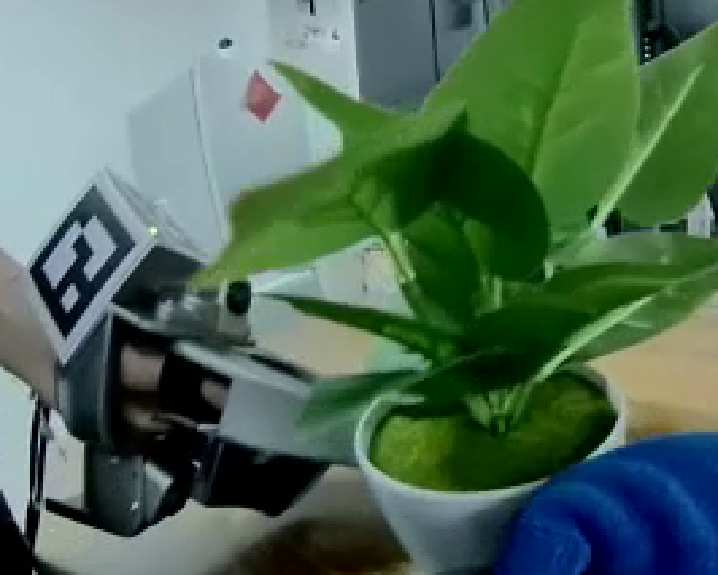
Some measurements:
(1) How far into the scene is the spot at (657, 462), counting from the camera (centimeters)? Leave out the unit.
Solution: 7.5
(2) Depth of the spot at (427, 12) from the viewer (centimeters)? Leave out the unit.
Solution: 89.9
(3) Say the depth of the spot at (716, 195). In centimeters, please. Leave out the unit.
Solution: 141.4
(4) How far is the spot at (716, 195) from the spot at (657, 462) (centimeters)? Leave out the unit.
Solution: 209.2
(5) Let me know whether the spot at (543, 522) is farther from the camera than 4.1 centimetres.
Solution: yes
